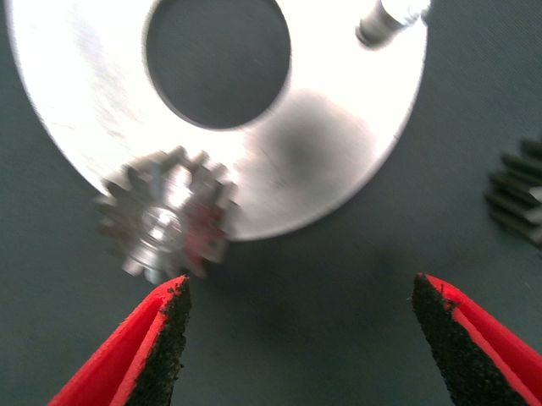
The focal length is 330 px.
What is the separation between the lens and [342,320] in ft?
0.50

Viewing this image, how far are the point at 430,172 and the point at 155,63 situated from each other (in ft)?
0.37

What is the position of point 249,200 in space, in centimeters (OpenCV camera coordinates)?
(-0.9, -0.3, 12.8)

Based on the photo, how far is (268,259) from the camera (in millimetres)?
141

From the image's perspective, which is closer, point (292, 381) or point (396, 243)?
point (396, 243)

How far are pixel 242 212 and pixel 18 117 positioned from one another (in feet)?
0.30

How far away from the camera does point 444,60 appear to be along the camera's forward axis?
0.12 metres

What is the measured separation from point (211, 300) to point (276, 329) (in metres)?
0.03

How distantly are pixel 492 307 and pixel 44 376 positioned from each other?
0.22 meters

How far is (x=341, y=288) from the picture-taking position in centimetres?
14.6

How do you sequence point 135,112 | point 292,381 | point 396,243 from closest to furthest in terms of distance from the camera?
point 135,112 < point 396,243 < point 292,381

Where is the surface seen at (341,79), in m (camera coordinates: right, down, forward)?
(0.024, -0.045, 0.113)

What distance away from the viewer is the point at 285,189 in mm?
126

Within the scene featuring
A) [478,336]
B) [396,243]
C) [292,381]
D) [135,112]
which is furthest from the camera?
[292,381]

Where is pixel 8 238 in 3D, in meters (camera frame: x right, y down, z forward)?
(-0.116, 0.013, 0.140)

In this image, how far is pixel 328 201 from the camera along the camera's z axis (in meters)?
0.13

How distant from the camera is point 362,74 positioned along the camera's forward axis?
0.11 meters

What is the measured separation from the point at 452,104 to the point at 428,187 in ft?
0.11

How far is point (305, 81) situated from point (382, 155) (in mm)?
39

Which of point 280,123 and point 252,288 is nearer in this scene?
point 280,123

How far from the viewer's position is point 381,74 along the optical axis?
0.367 feet

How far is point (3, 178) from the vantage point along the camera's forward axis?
0.13 metres
